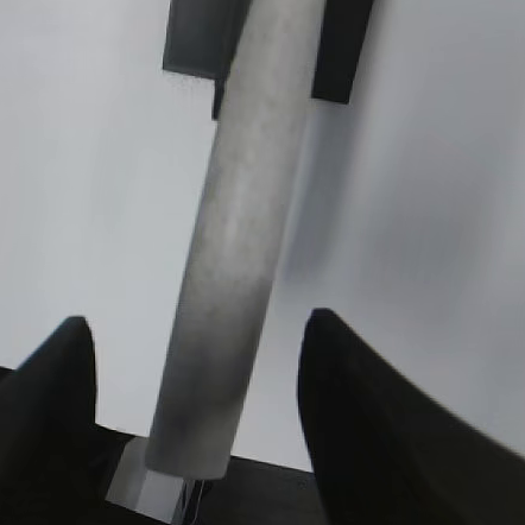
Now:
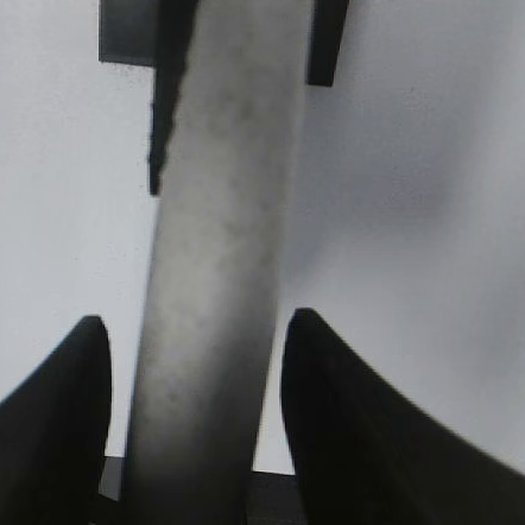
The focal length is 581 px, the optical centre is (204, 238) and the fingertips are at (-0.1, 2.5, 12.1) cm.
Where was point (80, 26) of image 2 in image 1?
[150, 41]
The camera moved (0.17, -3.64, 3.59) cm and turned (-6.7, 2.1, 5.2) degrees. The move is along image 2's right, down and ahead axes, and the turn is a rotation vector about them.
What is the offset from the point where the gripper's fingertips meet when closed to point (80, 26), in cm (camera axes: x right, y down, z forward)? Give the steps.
In image 1: (150, 41)
Lens distortion: small
Without the rotation = (150, 41) rotated by (6.7, -2.1, -5.2) degrees = (104, -32)
Disparity in y = -32 − 26 = -58 px
Pixels from centre = -32 − 238 = -270 px
Depth = (focal length × move down − pixels from centre × move ahead) / disparity = (581 × (-3.64) − (-270) × 3.59) / (-58) = (-2114.84 − (-969.3)) / (-58) = -1145.54 / (-58) = 19.8 cm
Right of the camera = (x − centre x) × depth / focal length = (80 − 204) × 19.8 / 581 = -4.2 cm
Down from the camera = (y − centre y) × depth / focal length = (26 − 238) × 19.8 / 581 = -7.2 cm
Offset = (right, down, depth) − fingertips = (-4.2, -7.2, 19.8) − (-0.1, 2.5, 12.1) = (-4.1, -9.7, 7.7) cm
Between the fingers? no
